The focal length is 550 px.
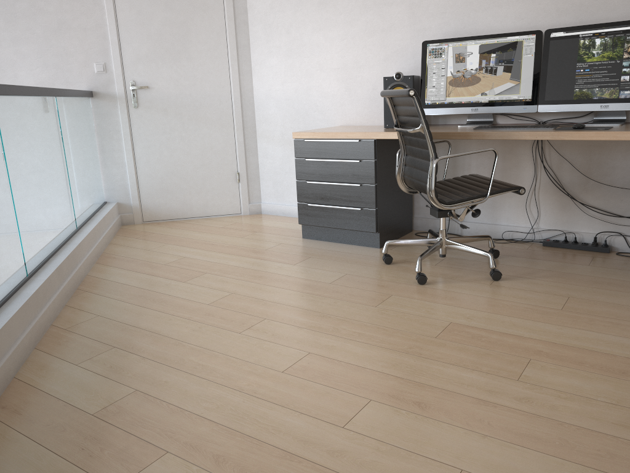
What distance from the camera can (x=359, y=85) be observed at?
3.97 m

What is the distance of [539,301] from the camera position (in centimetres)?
256

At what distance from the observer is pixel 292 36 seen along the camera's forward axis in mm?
4196

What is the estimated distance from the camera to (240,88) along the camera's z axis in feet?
14.8

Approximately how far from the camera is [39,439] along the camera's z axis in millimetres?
1680

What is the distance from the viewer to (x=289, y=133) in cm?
443

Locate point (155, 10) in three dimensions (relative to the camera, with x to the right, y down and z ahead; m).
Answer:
(-1.25, -1.76, 4.26)

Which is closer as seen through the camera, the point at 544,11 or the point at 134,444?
the point at 134,444

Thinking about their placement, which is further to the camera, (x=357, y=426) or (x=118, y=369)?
(x=118, y=369)

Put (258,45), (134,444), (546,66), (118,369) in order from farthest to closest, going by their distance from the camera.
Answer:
1. (258,45)
2. (546,66)
3. (118,369)
4. (134,444)

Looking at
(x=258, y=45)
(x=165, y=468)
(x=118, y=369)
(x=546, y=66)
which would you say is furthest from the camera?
(x=258, y=45)

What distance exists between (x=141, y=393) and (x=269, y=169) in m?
2.95

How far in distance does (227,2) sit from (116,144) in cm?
145

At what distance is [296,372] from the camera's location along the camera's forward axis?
2.01 metres

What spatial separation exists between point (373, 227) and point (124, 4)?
2629 mm

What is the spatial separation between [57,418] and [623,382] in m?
1.89

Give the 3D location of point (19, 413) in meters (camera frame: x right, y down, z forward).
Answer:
(-0.99, 0.59, 1.83)

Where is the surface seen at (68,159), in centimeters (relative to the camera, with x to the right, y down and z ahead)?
(-159, -50, 352)

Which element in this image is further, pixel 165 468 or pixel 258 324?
pixel 258 324

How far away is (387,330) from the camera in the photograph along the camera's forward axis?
233cm

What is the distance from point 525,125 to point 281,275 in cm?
160

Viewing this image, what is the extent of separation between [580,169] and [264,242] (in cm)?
207

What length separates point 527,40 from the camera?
317 cm
